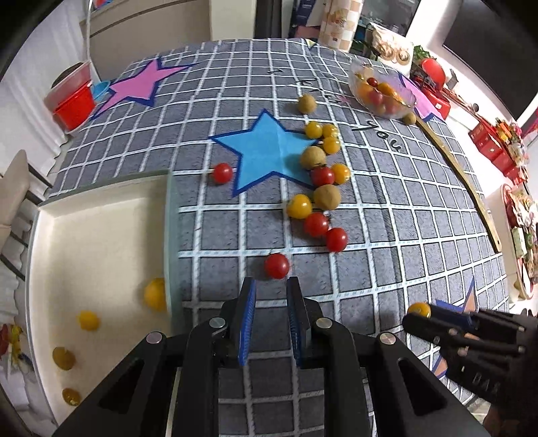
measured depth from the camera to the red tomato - 16.0 cm
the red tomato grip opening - 2.0 cm
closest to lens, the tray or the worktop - The tray
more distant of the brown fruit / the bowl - The bowl
